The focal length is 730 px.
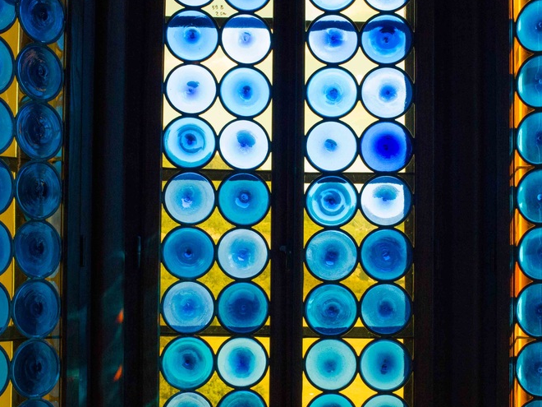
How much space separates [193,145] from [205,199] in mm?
251

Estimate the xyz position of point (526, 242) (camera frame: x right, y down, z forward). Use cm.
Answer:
(112, 17, 319)

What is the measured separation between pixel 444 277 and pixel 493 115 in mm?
755

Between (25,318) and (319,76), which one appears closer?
(25,318)

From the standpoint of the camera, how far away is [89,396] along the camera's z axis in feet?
10.3

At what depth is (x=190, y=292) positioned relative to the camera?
131 inches

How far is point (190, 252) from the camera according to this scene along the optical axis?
10.9 feet

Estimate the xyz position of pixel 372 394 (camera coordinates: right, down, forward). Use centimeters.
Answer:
(46, 86, 327)

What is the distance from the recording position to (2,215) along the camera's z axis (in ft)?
9.34

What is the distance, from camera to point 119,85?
328 cm

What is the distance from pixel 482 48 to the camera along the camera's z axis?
10.9 feet

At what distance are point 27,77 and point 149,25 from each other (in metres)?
0.67

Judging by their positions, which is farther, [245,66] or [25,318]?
[245,66]

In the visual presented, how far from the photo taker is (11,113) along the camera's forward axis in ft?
9.57

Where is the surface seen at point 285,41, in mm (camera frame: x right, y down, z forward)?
(67, -746, 3430)

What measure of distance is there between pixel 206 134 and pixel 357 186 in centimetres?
73

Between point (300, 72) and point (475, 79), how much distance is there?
793 mm

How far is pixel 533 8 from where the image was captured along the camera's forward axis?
3271 millimetres

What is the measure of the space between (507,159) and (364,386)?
119 cm

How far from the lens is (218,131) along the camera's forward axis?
3.40 metres

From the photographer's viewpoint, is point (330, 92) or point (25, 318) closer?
point (25, 318)
